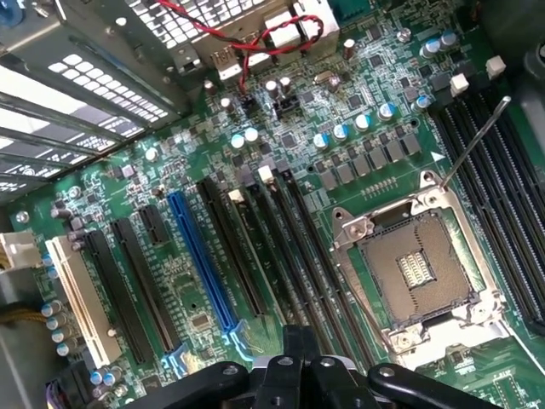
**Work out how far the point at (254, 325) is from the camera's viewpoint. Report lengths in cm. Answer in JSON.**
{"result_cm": 21.1}

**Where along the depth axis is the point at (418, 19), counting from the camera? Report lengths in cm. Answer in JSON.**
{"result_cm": 19.7}

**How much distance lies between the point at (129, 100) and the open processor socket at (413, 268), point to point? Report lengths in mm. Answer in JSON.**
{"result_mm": 183}

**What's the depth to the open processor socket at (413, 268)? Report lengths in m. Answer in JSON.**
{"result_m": 0.200}

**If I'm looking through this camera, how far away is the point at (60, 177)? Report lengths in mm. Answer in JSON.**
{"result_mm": 223}

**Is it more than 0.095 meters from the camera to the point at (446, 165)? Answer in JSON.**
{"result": true}

